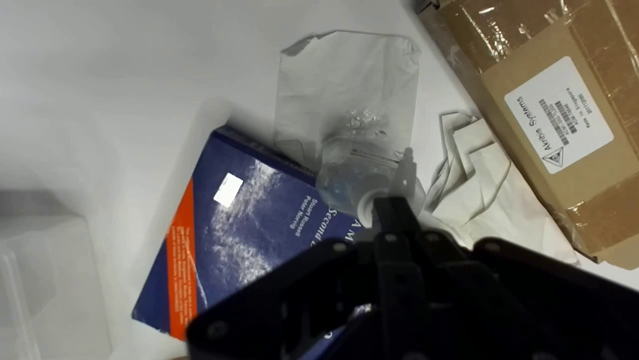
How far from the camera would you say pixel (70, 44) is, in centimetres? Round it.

It's 31 centimetres away.

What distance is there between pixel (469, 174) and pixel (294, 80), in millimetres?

Best guess: 175 millimetres.

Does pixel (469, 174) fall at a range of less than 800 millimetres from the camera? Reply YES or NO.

YES

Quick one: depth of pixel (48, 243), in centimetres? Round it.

That's 28 centimetres.

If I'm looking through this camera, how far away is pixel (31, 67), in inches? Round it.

The depth is 12 inches.

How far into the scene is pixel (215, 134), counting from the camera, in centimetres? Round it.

I'd estimate 29 centimetres.

